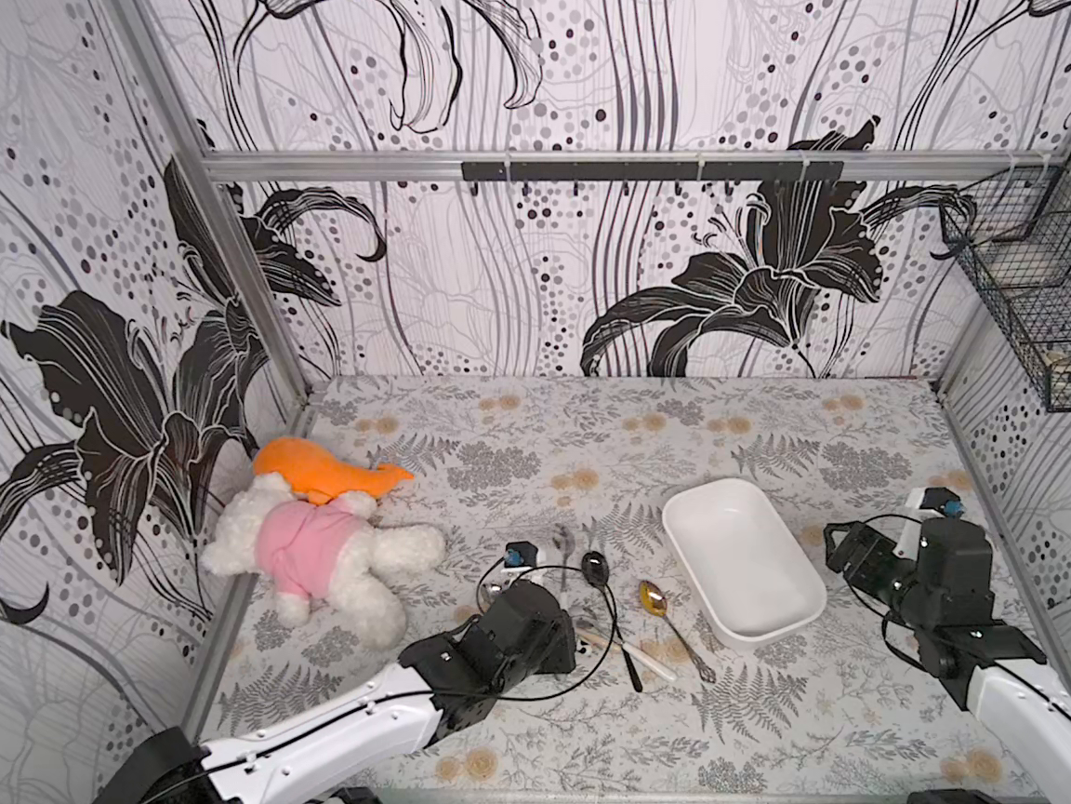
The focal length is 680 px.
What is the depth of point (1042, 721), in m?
0.521
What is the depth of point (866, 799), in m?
0.814
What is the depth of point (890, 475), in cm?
110.5
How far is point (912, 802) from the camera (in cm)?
69.9
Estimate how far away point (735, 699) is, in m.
0.877
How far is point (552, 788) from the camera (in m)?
0.813
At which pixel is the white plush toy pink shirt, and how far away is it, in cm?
(306, 525), 93.6 cm
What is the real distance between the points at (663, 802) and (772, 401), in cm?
69.0
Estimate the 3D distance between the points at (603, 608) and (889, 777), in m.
0.405
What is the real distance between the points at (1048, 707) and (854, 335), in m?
0.794
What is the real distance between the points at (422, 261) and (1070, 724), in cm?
98.4
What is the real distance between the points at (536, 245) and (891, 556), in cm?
67.8
